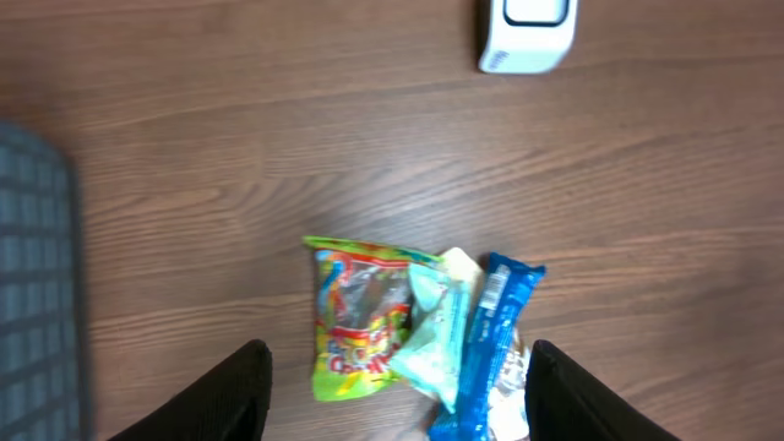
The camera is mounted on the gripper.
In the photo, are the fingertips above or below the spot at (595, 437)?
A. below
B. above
B.
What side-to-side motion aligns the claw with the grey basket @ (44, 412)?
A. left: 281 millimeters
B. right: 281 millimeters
A.
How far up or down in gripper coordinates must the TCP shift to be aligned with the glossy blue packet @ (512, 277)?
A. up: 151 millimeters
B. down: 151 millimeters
B.
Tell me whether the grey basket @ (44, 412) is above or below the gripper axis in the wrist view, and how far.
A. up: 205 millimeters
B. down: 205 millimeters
B.
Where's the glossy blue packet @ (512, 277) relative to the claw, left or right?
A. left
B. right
B.
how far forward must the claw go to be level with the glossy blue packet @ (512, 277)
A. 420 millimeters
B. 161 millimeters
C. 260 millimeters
C.
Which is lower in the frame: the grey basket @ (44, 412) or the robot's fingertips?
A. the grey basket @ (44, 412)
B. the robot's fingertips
A.
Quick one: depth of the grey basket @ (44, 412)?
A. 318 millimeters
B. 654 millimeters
A.
